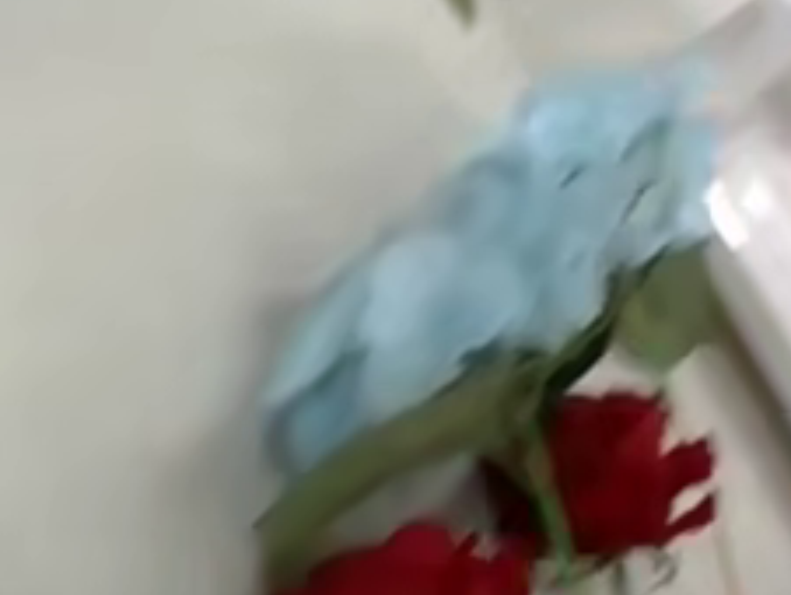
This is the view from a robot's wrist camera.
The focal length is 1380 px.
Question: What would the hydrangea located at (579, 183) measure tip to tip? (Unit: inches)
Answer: 7.2 in.

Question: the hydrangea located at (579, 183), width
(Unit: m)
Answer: 0.064 m.

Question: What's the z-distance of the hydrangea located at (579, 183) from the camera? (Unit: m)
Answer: 0.447 m.

